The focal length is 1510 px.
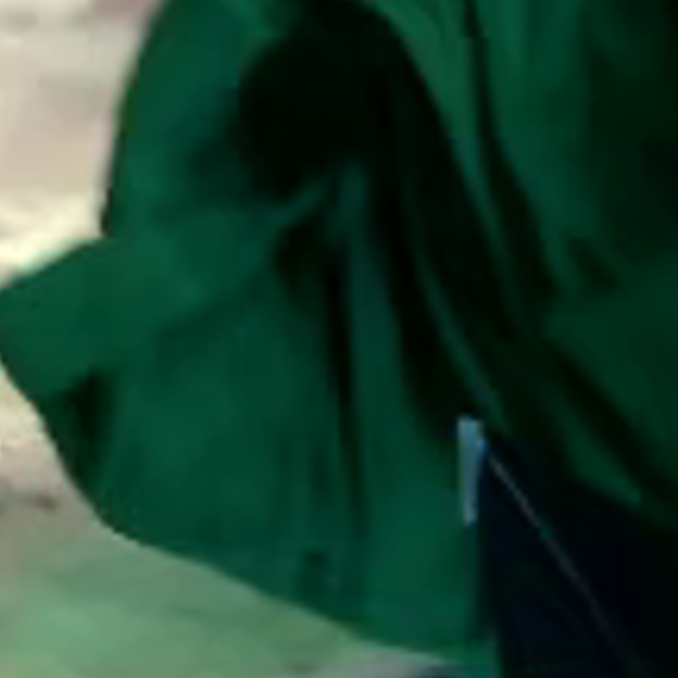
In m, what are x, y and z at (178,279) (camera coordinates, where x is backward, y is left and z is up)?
(-0.346, 0.037, 0.014)

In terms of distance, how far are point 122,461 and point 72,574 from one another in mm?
43

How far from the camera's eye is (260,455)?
365 mm

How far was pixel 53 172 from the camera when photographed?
36.3 centimetres

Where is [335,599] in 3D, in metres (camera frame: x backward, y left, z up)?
(-0.386, 0.001, -0.066)

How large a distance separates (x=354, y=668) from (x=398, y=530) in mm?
68

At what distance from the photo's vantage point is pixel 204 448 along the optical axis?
35.8cm

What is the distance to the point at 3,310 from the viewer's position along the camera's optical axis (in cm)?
34.2

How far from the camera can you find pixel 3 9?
0.355 meters

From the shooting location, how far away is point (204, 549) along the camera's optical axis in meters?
0.370

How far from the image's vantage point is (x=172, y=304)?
0.346 metres

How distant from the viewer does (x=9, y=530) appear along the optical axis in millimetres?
366

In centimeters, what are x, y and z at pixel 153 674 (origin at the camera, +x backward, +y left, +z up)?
(-39.2, 4.8, -8.7)

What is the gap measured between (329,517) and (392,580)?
2.3 cm

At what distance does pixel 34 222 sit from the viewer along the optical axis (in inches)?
14.25

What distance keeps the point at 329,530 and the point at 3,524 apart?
0.262 feet
